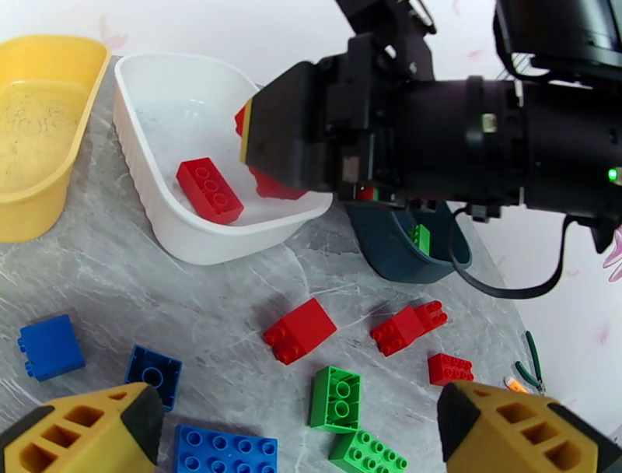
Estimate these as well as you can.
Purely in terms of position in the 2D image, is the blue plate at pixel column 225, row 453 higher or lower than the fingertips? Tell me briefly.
The blue plate at pixel column 225, row 453 is lower in the 2D image.

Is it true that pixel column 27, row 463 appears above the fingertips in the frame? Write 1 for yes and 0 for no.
0.

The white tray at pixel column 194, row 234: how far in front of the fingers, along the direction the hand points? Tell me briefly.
Roughly 12.7cm ahead of the tips.

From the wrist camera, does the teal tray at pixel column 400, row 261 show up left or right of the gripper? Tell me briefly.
Right, I think.

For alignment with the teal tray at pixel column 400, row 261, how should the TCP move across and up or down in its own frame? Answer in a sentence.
The gripper should go 10.4cm to the right and 8.6cm down.

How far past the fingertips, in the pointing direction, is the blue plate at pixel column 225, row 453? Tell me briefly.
Looks like 2.7cm.

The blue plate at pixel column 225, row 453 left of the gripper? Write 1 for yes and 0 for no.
1

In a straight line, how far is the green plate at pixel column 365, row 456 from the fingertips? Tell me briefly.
16.6cm in a straight line.

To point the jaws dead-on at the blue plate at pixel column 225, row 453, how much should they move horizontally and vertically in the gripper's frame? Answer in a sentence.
You'd move 4.7cm to the left and 9.9cm down.

